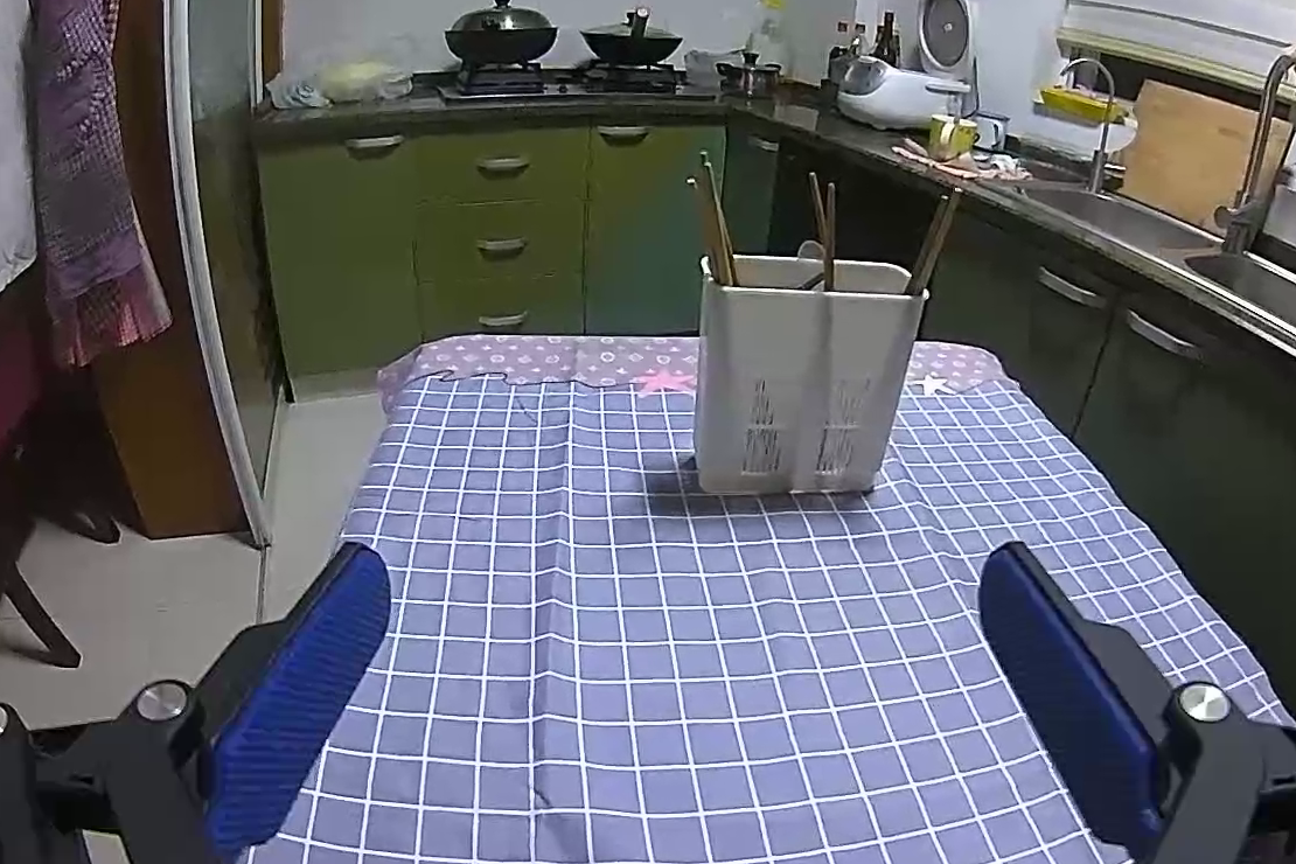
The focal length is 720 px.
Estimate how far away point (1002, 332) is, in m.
1.14
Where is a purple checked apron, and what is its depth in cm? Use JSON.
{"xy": [103, 284], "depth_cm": 96.3}
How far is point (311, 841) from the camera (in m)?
0.24
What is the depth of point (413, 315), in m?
1.87
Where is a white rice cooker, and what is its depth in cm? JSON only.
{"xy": [880, 93], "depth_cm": 165.7}
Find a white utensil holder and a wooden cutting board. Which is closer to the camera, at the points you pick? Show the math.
White utensil holder: at (796, 373), depth ≈ 46.1 cm
Wooden cutting board: at (1186, 162), depth ≈ 119.3 cm
Depths: 46.1 < 119.3
Answer: white utensil holder
